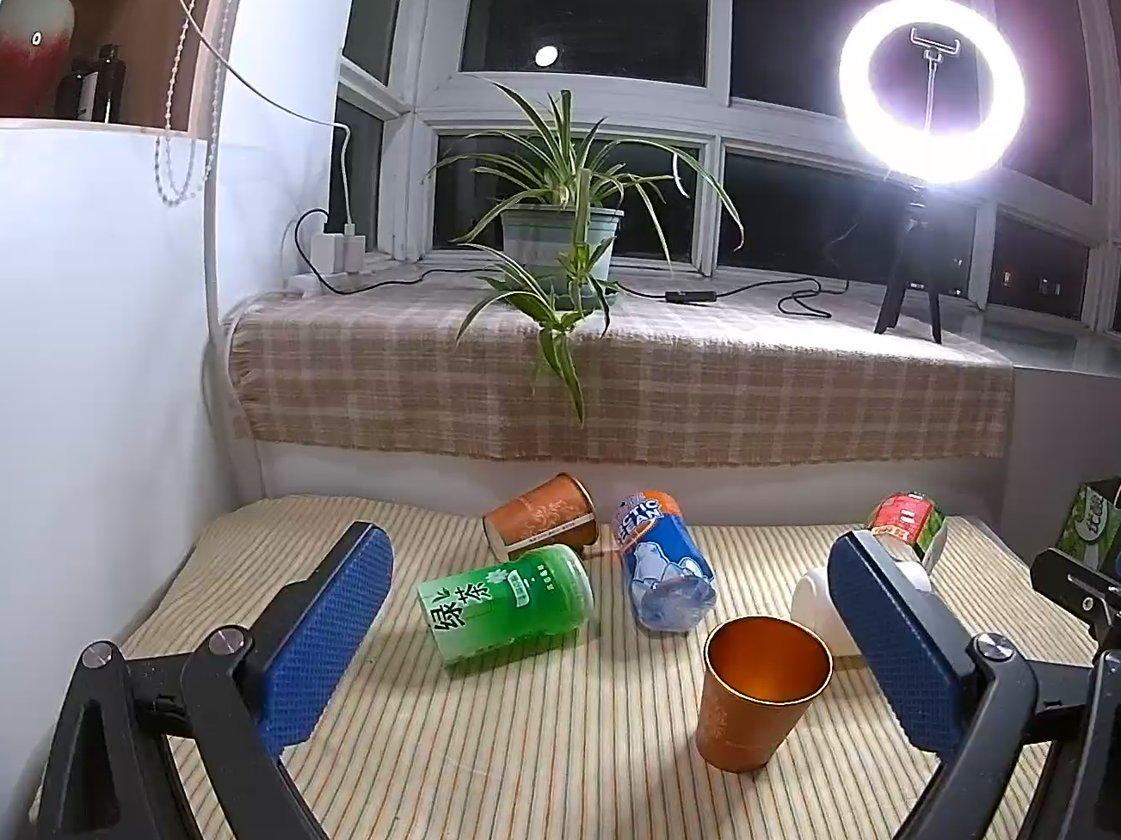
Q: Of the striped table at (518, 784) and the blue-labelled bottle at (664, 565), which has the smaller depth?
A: the striped table
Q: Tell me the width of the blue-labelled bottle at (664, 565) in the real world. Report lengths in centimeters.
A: 5.7 centimeters
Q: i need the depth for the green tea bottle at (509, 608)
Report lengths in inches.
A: 12.2 inches
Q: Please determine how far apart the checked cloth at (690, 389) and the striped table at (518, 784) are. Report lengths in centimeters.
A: 36.5 centimeters
